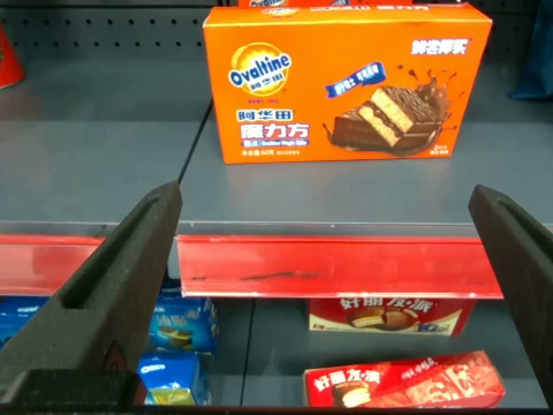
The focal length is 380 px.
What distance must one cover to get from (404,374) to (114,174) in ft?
1.454

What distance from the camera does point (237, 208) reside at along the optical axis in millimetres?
274

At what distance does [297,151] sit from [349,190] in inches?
2.67

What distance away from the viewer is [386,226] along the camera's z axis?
25.5cm

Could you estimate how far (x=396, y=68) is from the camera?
292 mm

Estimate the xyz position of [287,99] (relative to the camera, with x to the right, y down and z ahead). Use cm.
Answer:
(0.9, -8.8, 30.6)

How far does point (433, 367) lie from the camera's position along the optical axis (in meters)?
0.507

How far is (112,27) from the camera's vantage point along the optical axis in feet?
1.552

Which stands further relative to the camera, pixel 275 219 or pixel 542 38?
pixel 542 38

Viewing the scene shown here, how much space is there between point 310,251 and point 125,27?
392 mm

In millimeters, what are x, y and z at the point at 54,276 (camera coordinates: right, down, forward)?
(-145, 45, 256)

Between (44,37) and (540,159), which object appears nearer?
(540,159)

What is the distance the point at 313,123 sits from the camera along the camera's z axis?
12.56 inches

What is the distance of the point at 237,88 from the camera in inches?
11.81

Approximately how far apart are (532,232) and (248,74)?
24.4cm

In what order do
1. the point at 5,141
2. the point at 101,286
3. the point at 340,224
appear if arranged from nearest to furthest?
the point at 101,286
the point at 340,224
the point at 5,141

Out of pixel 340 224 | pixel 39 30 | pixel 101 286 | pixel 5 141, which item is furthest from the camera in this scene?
pixel 39 30

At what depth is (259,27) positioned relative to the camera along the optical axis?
0.892 feet

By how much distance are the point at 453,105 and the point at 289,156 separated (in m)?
0.145

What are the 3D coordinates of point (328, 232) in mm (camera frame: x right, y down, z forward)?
(37, 17, 260)

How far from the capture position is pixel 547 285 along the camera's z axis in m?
0.081

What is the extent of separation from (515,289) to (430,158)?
0.834 ft

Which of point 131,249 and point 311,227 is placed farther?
point 311,227
